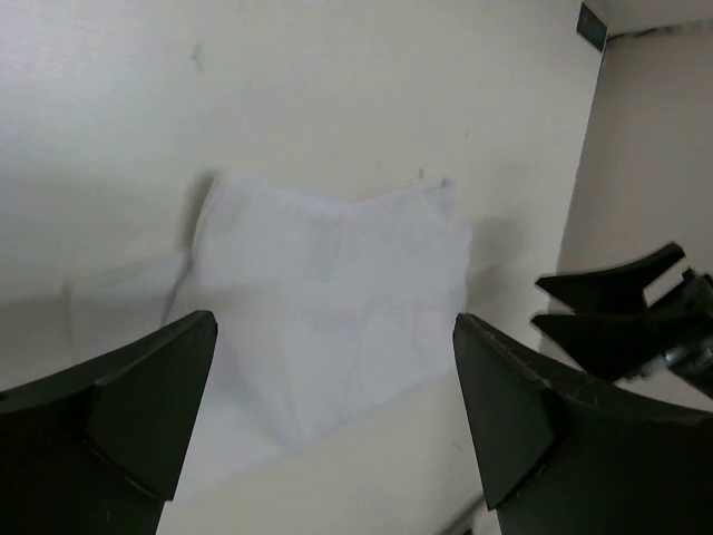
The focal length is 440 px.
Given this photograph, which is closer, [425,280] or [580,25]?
[425,280]

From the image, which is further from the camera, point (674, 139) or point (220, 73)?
point (674, 139)

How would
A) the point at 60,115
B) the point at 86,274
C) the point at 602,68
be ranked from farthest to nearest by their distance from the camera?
the point at 602,68, the point at 86,274, the point at 60,115

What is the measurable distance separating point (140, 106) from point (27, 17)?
1.91 inches

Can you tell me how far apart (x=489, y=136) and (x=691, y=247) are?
416 mm

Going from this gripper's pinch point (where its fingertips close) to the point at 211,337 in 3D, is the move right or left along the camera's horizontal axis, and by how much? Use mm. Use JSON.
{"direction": "left", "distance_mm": 41}

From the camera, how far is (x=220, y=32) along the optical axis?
0.707 ft

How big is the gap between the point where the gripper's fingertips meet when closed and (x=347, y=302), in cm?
18.5

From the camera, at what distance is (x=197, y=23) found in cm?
20.7

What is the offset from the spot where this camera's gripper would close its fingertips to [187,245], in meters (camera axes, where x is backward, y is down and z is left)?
(-0.084, -0.031, 0.080)

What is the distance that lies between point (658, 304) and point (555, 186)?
0.739ft

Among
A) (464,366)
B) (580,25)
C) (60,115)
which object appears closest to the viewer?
(464,366)

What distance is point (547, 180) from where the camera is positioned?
529 mm

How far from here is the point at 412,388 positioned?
433mm

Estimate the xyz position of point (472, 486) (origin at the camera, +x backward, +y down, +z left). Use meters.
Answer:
(-0.625, 0.309, -0.180)

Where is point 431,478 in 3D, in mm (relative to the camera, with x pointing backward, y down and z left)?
(-518, 246, -100)

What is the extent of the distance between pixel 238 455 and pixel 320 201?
18.1 centimetres

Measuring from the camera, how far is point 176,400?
0.119 meters

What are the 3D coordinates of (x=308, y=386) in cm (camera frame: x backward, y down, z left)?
(-32.6, 8.5, 3.0)

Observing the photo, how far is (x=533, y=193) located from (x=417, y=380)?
0.261 meters

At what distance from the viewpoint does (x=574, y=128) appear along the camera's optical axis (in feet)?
1.794

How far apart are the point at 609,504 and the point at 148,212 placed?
0.213 metres

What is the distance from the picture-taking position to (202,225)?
0.777 feet

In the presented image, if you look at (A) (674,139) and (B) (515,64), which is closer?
(B) (515,64)

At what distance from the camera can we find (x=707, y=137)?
0.587 metres

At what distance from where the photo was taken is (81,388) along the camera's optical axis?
82 millimetres

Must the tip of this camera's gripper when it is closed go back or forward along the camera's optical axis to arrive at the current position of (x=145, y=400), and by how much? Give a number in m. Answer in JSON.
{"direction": "back", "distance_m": 0.049}
